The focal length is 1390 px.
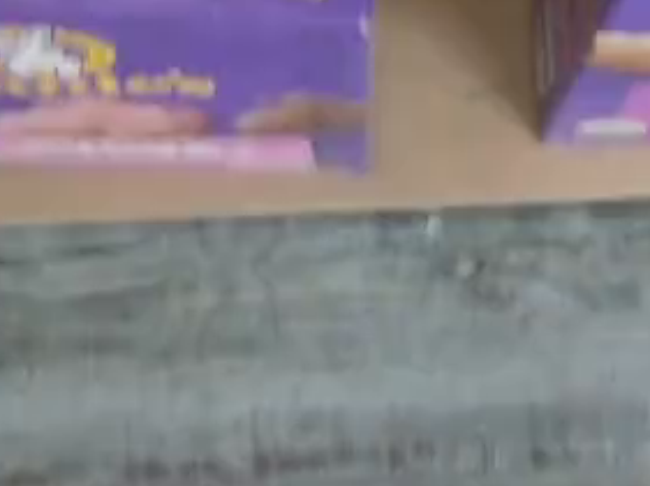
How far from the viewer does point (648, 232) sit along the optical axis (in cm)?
50.7

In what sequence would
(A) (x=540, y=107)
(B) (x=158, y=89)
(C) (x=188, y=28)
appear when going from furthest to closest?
(A) (x=540, y=107)
(B) (x=158, y=89)
(C) (x=188, y=28)

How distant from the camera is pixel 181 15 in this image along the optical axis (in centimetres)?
25.2

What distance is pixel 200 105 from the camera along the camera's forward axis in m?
0.32

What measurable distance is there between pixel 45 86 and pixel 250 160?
104 mm

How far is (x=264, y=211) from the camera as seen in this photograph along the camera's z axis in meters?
0.45

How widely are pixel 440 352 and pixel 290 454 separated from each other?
2.60 inches

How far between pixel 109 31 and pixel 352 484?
0.895 feet

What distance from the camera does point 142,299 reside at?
1.688 feet

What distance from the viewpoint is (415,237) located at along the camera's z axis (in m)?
0.51

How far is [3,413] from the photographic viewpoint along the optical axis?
51.1cm

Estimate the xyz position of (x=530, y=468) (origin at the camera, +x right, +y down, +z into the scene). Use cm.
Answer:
(7.4, 8.1, 49.7)

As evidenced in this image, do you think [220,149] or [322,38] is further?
[220,149]

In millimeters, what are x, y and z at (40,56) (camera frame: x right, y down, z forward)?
(-57, -37, 281)

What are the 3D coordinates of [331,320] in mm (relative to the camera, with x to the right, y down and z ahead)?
(3, 28, 509)

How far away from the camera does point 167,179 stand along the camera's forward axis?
44.3 centimetres

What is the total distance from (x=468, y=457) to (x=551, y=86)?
153mm

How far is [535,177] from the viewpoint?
1.454 feet

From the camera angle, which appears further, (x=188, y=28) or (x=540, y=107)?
(x=540, y=107)

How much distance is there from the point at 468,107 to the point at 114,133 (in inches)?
5.33

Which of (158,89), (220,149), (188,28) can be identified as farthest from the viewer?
(220,149)

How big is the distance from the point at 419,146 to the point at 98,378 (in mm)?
154

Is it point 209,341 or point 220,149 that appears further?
point 209,341
